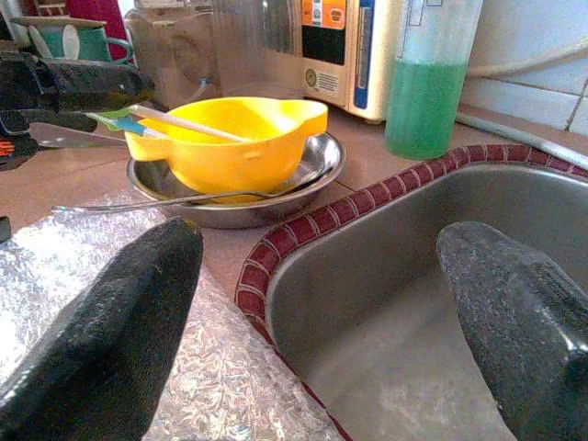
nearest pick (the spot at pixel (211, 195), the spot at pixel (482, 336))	spot at pixel (482, 336)
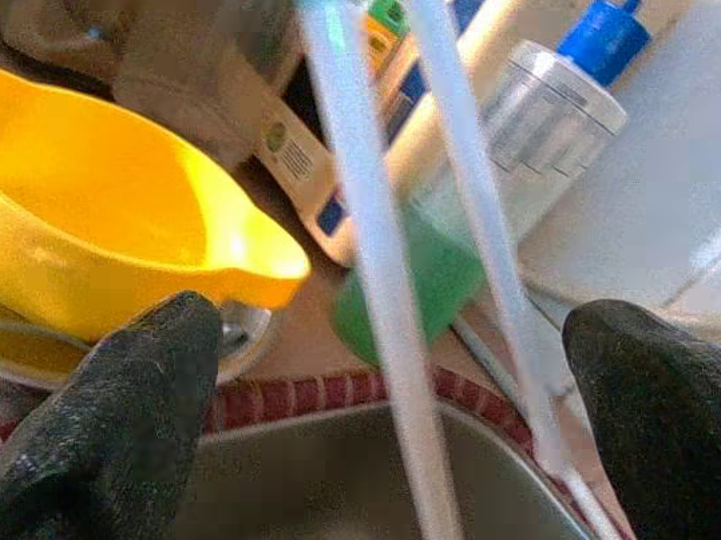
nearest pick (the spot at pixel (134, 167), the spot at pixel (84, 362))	spot at pixel (84, 362)
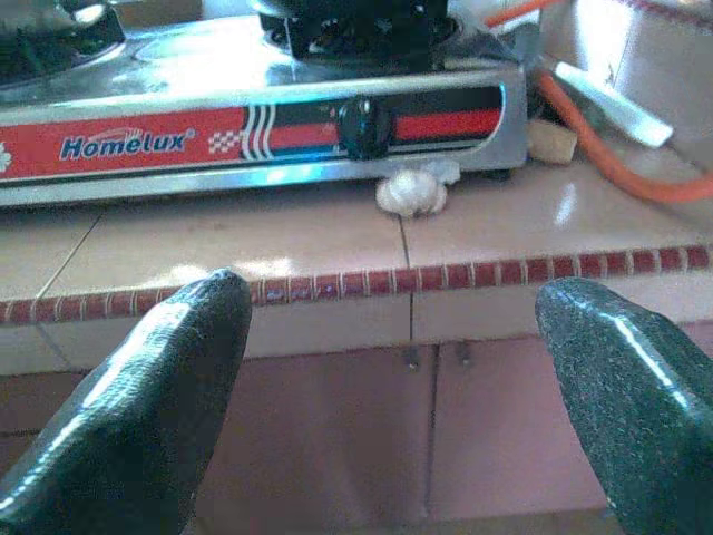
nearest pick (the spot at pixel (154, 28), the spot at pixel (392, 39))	spot at pixel (392, 39)
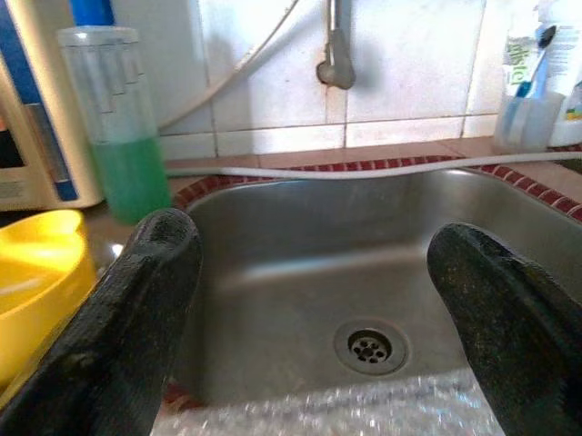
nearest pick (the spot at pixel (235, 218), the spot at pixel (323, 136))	spot at pixel (235, 218)
